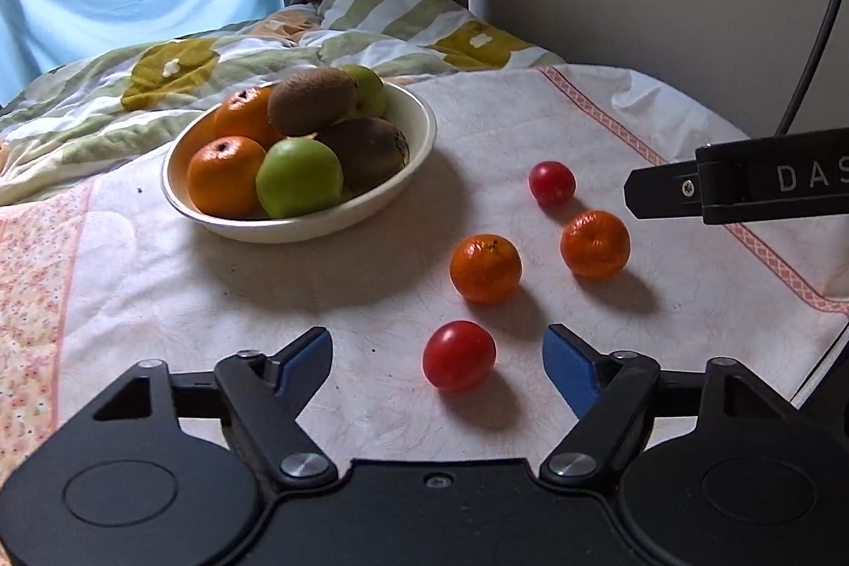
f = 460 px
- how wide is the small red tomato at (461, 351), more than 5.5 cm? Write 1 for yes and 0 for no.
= 0
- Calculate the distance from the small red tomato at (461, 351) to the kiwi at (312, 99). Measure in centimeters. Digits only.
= 18.9
